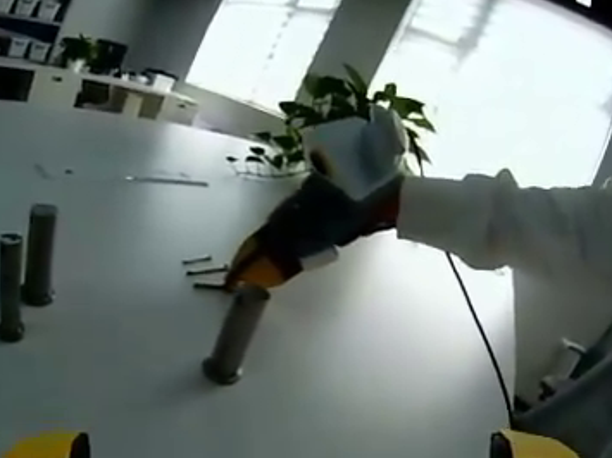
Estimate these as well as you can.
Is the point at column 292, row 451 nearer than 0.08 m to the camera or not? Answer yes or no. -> no
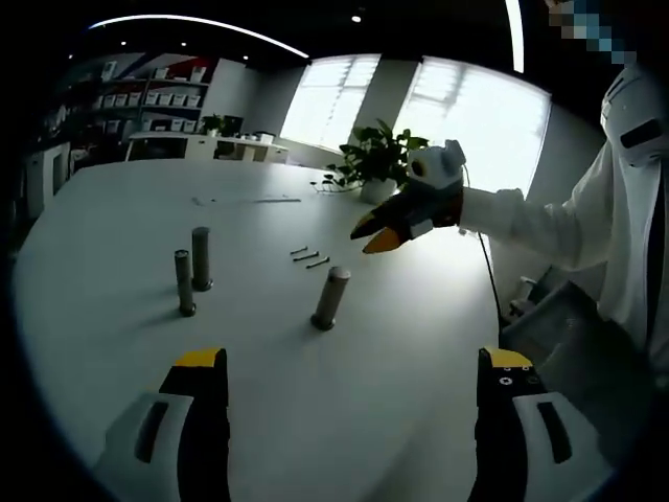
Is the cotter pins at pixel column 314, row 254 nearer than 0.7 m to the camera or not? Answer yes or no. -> yes
